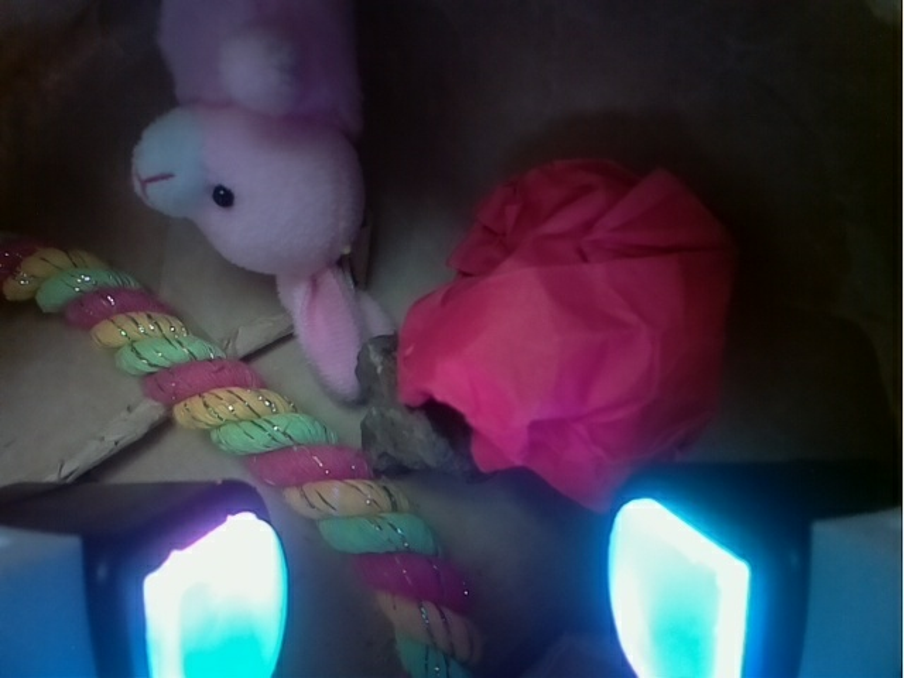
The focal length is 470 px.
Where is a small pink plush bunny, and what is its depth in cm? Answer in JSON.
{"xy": [252, 161], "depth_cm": 8.1}
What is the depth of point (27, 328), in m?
0.121
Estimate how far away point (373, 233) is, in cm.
11.6
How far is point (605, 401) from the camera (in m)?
0.064
